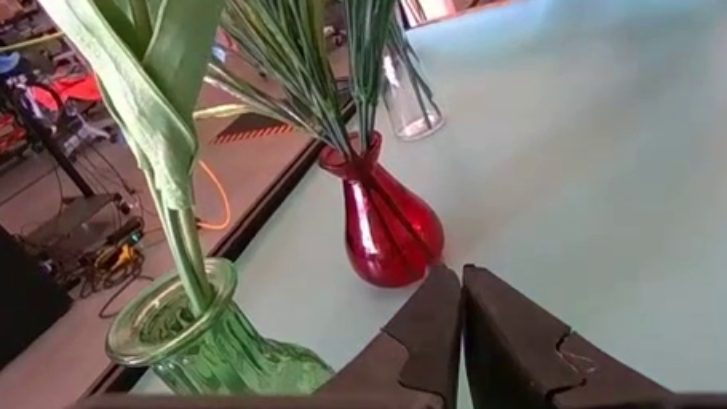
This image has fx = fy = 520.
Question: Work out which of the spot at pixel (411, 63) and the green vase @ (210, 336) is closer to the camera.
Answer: the green vase @ (210, 336)

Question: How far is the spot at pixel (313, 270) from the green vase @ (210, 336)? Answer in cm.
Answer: about 22.7 centimeters

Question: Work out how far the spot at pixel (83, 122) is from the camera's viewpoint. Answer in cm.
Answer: about 438.5 centimeters

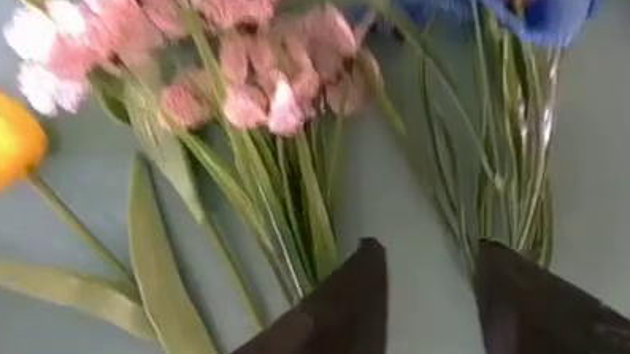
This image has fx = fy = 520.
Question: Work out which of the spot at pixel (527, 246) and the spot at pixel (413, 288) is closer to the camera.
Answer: the spot at pixel (527, 246)

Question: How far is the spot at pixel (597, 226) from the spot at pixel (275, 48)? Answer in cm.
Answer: about 13.4 centimeters

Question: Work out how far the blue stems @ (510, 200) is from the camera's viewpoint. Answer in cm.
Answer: about 16.6 centimeters

